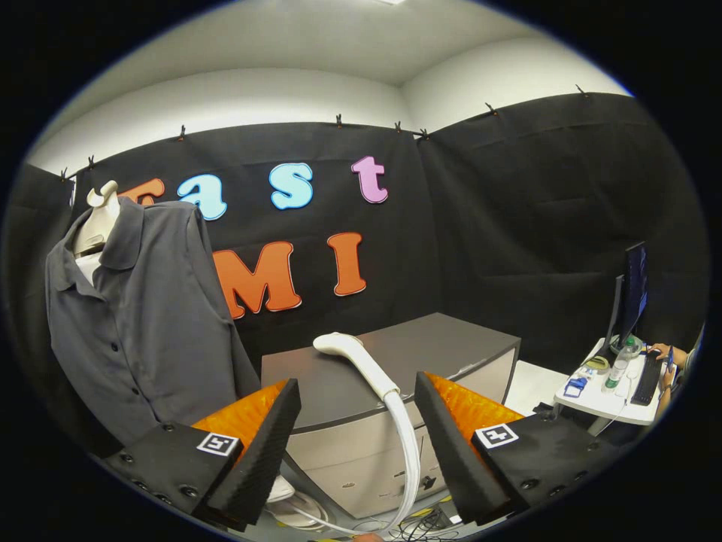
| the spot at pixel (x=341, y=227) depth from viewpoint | 127.9 cm. |
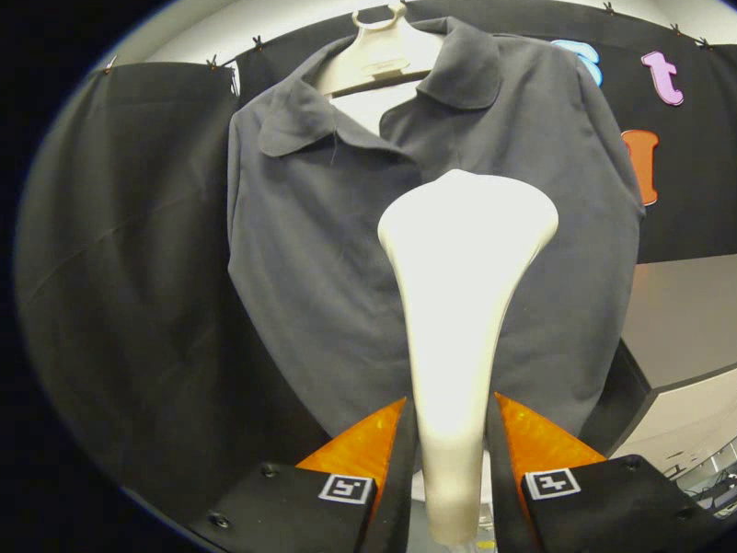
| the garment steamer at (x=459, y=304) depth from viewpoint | 12.4 cm. |
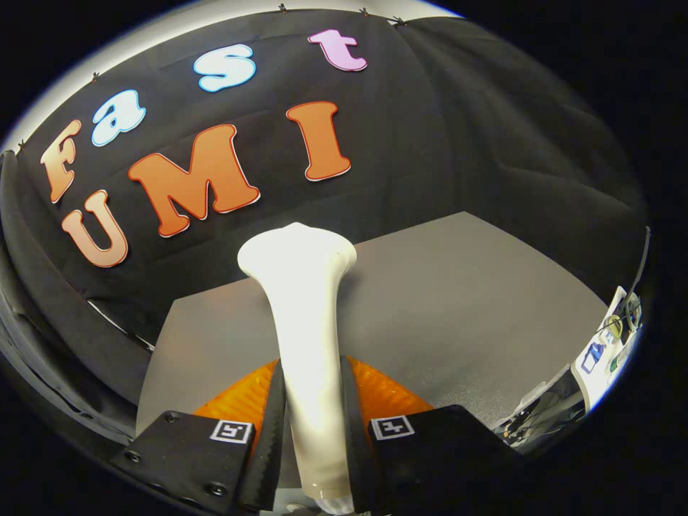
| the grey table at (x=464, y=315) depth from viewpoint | 18.2 cm. |
